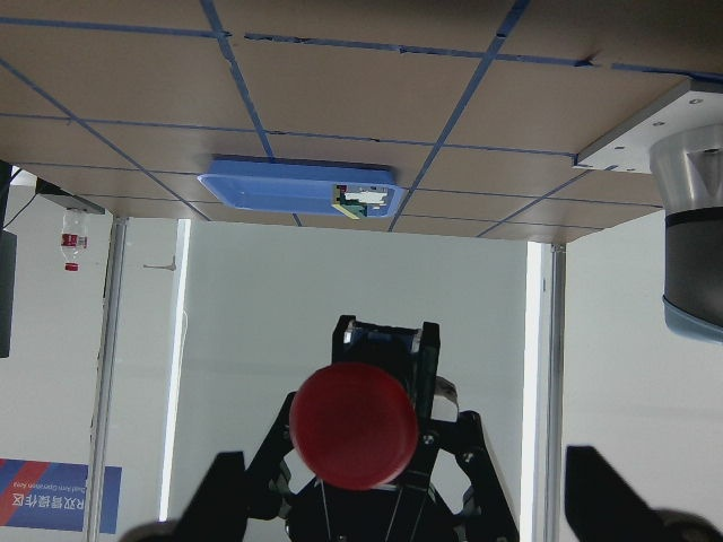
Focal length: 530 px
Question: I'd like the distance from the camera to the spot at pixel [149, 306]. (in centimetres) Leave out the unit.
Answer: 247

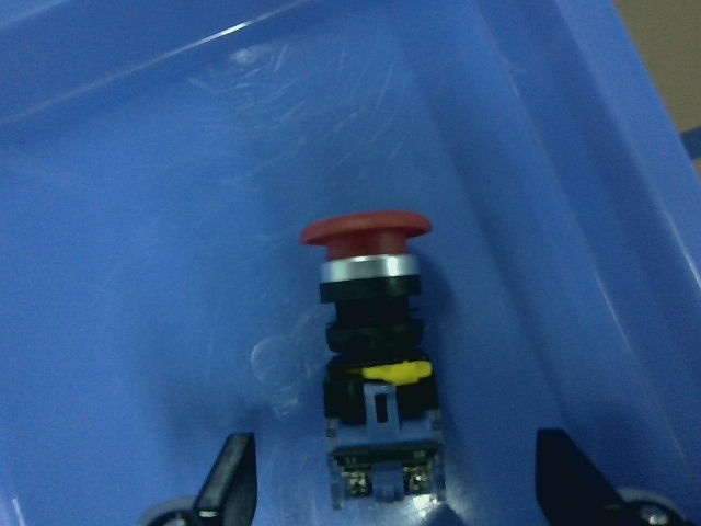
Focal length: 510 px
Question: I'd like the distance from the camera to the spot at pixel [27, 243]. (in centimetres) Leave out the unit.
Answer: 17

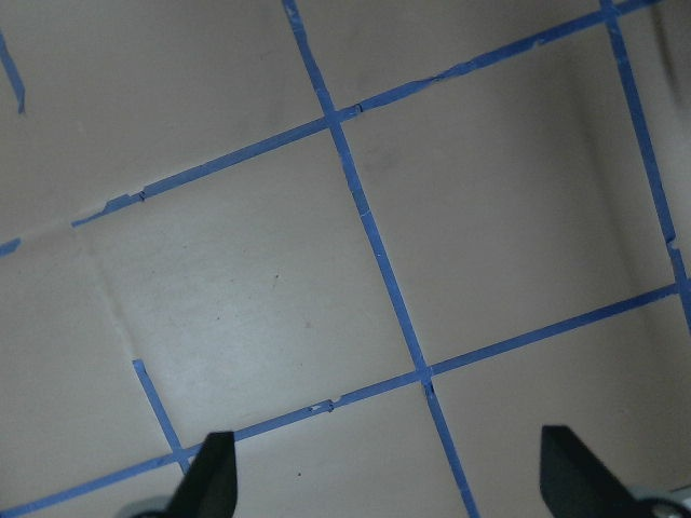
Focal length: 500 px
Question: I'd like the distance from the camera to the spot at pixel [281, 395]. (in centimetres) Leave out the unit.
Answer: 47

